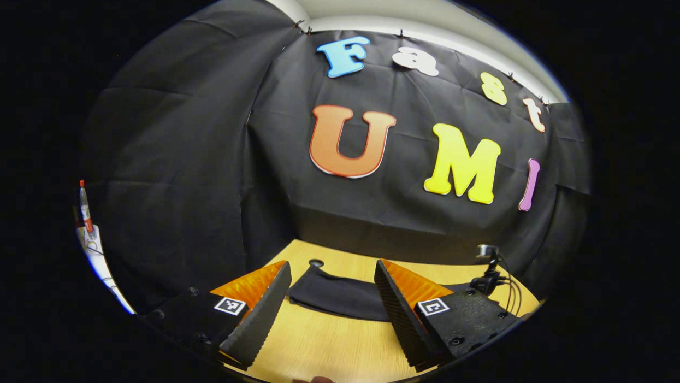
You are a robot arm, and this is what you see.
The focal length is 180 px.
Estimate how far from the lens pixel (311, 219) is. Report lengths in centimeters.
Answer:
64
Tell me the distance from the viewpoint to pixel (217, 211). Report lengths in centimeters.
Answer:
54
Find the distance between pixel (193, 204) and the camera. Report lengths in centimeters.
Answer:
46
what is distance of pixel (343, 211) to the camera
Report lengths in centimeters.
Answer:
61
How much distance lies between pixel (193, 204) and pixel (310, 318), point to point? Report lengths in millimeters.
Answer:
554
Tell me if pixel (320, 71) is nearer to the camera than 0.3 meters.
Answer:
no
